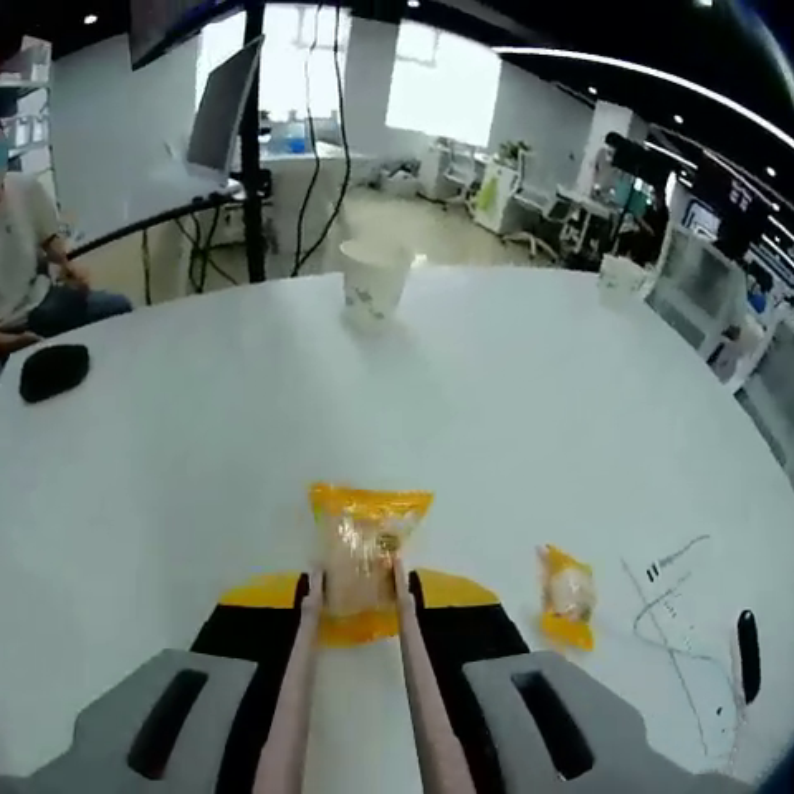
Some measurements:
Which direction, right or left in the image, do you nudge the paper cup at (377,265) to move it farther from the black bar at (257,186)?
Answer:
right
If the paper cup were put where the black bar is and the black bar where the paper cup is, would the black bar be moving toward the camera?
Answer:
yes
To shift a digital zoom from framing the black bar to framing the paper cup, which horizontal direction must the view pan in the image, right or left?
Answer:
right
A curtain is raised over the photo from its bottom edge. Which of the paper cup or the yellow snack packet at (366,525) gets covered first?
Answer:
the yellow snack packet
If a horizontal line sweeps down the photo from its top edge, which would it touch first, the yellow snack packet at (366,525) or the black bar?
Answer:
the black bar
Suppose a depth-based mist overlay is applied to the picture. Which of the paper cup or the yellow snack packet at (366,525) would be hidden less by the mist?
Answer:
the yellow snack packet
